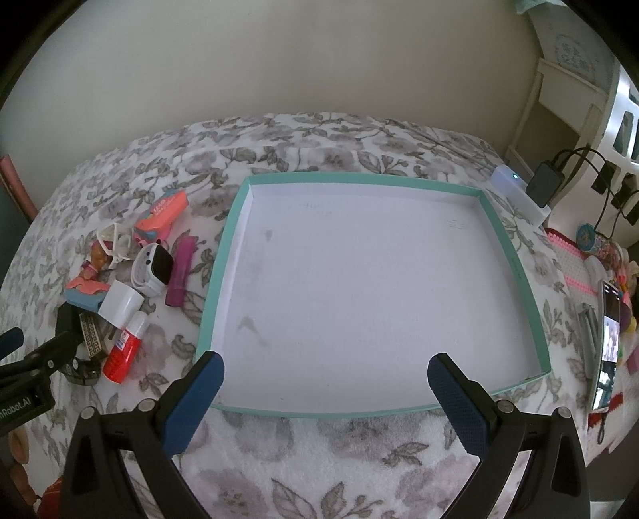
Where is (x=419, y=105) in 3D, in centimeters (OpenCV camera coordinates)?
(21.2, -39.0, 41.2)

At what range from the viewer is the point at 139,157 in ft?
1.256

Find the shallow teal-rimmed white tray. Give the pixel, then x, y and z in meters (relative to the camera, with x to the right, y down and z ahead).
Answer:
(222, 275), at (-0.088, -0.005, 0.200)

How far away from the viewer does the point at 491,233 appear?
24.9 cm

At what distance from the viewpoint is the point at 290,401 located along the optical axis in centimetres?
16.9

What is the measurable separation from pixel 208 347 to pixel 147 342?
0.087 metres

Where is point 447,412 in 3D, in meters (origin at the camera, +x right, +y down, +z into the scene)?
(0.050, 0.053, 0.080)

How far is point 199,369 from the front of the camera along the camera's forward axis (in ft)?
0.269

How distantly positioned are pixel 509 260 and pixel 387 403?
8.05 inches

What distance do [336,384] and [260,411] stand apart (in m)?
0.061

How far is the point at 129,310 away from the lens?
0.611 feet

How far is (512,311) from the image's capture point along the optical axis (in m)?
0.202

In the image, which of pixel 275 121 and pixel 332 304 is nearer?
pixel 332 304

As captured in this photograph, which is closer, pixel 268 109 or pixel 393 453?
pixel 393 453

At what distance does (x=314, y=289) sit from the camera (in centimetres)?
21.6

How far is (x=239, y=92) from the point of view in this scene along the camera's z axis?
16.14 inches

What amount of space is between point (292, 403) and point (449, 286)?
6.97 inches

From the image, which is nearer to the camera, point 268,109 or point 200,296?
point 200,296
